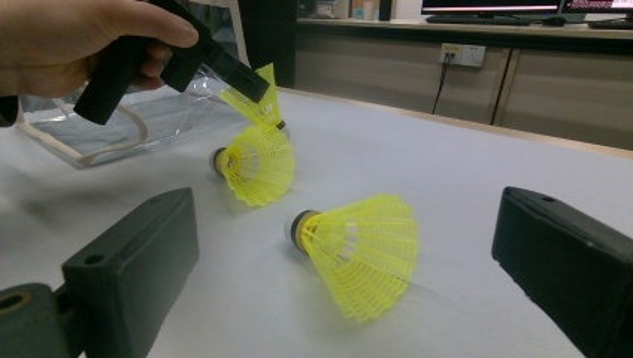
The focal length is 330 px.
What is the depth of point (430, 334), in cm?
16.0
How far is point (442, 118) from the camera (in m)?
0.523
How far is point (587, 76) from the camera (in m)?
1.167
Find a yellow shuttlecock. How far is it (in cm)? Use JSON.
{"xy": [359, 239], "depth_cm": 20.2}
